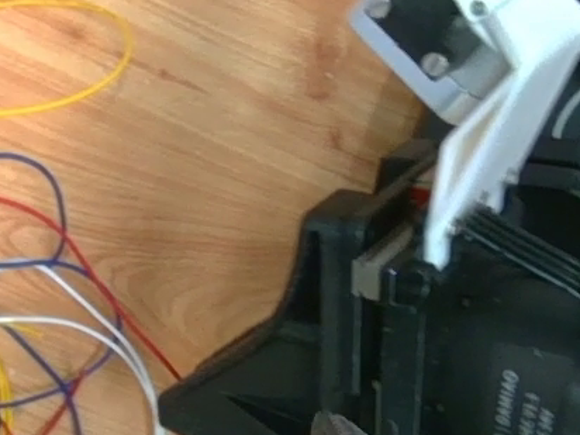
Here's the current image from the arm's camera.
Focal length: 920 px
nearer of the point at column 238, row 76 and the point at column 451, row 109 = The point at column 451, row 109
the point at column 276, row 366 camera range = 10.4 inches
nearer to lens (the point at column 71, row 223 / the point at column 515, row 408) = The point at column 515, row 408
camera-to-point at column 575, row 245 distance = 14.9 inches
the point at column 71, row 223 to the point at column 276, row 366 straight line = 4.8 inches
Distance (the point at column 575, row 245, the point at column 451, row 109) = 7.1 inches
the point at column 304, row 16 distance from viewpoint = 15.4 inches
